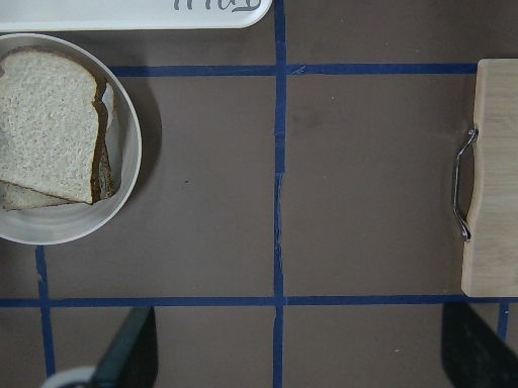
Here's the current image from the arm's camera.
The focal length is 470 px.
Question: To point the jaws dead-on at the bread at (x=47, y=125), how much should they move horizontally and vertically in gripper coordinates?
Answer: It's 20.4 centimetres left and 5.2 centimetres up in the gripper's frame.

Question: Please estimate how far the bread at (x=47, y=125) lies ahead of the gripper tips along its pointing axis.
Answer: Around 26.3 centimetres to go.

